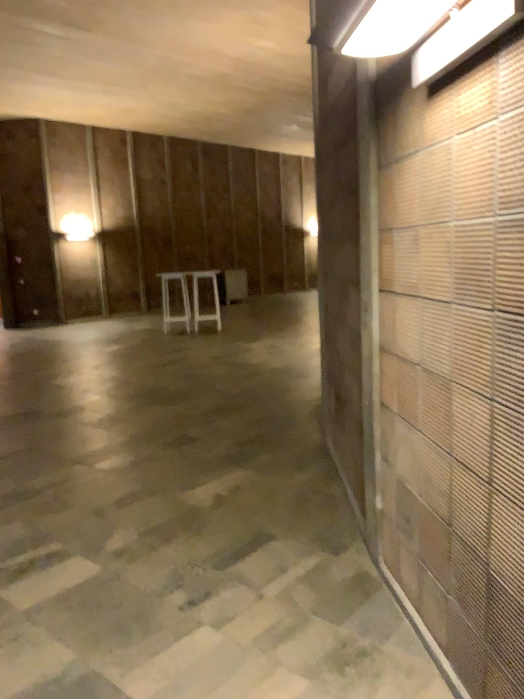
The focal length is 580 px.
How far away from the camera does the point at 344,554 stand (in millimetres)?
2914

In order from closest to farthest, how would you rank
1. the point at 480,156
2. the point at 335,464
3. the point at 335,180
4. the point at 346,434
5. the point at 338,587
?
1. the point at 480,156
2. the point at 338,587
3. the point at 346,434
4. the point at 335,180
5. the point at 335,464

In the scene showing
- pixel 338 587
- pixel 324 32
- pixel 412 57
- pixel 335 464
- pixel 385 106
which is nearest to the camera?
pixel 324 32

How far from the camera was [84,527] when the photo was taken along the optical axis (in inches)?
132

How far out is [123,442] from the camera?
4.78m

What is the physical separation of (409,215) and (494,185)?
60 cm

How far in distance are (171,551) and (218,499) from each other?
0.65 meters

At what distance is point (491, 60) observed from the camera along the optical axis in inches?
59.8

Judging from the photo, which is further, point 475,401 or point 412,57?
point 412,57

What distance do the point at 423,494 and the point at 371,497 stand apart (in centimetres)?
71

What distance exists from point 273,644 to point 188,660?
33 cm

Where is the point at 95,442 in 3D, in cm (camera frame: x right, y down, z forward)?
(-138, 78, 481)

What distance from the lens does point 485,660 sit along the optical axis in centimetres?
176

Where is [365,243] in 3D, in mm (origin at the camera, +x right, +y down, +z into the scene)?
(460, -468, 2617)

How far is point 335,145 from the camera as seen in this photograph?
3682mm

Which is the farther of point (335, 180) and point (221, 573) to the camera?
point (335, 180)

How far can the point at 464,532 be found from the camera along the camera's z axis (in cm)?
185

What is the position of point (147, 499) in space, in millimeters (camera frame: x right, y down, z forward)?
(-729, 959, 3676)

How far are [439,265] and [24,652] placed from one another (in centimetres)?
215

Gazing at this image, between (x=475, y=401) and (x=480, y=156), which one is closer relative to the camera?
(x=480, y=156)

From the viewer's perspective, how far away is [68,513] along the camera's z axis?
11.6ft

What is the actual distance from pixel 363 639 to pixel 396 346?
115 centimetres

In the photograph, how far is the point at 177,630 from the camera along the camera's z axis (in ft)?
7.81
